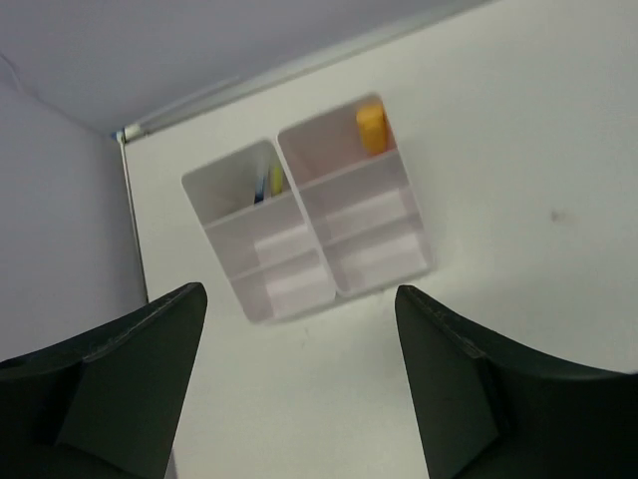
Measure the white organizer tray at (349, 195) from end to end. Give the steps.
Real size ≈ 21.0 cm
Opposite edges: (216, 254), (408, 179)
Size in pixels = √((408 - 216)² + (254 - 179)²) = 206 px
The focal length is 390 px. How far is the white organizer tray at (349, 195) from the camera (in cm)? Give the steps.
Depth = focal length × real size / size in pixels = 390 × 21.0 / 206 = 39.8 cm
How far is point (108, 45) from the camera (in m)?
0.411
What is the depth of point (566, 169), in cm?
39.6
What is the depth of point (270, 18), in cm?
43.3
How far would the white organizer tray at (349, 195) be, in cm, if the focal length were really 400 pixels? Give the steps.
Depth = focal length × real size / size in pixels = 400 × 21.0 / 206 = 40.8 cm
